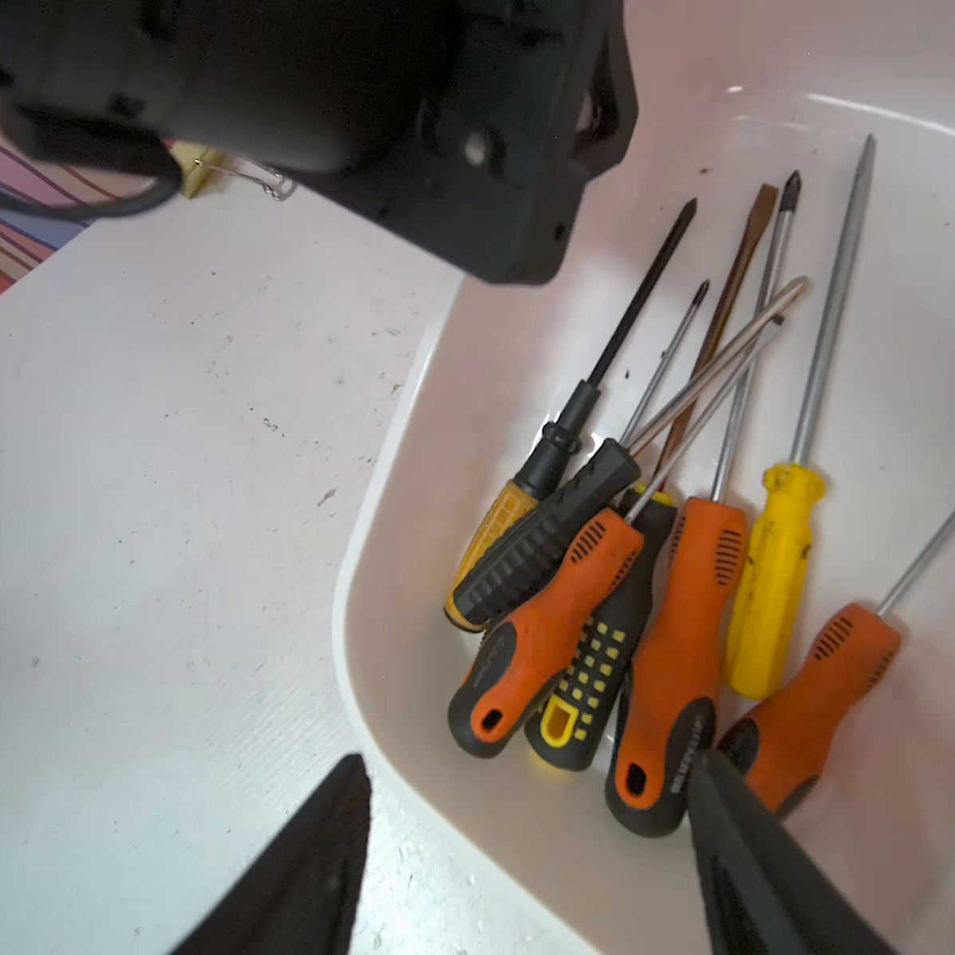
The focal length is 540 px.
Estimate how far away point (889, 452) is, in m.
0.184
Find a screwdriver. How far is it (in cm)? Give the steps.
Pixel: (765, 611)
Edges: (745, 696), (874, 140)
Size in the image = √((874 − 745)² + (696 − 140)²) = 571 px
Real size ≈ 18.2 cm
Distance = focal length × real size / size in the image = 540 × 18.2 / 571 = 17.2 cm
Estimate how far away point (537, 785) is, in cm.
17.4
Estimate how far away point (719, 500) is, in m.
0.188
